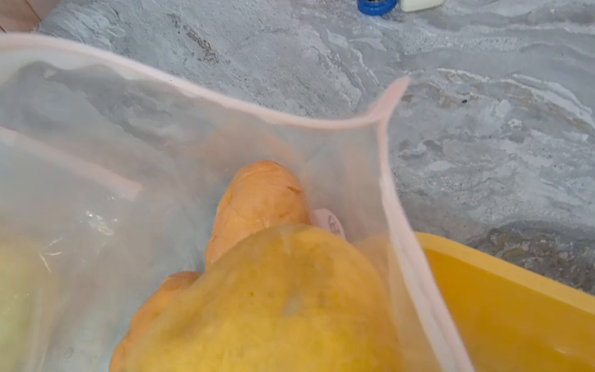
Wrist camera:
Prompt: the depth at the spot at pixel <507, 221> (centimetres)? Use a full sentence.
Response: The spot at pixel <507, 221> lies at roughly 28.0 centimetres from the camera.

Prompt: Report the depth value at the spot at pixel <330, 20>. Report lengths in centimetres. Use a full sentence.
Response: In camera coordinates, the spot at pixel <330, 20> has a depth of 41.5 centimetres.

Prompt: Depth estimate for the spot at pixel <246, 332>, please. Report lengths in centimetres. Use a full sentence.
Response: In camera coordinates, the spot at pixel <246, 332> has a depth of 8.7 centimetres.

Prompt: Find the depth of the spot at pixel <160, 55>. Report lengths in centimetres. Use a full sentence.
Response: The distance from the camera to the spot at pixel <160, 55> is 43.8 centimetres.

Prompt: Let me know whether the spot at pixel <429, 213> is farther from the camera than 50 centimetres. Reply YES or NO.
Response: NO

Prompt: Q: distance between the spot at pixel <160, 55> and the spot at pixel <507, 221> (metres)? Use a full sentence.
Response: The straight-line distance between the spot at pixel <160, 55> and the spot at pixel <507, 221> is 0.377 metres.

